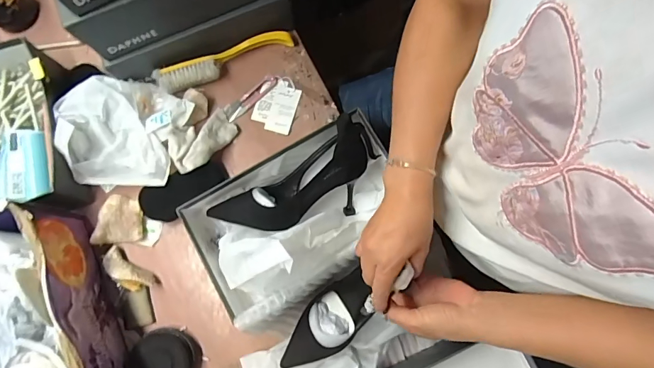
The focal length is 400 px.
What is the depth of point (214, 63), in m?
0.640
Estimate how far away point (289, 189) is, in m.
0.539
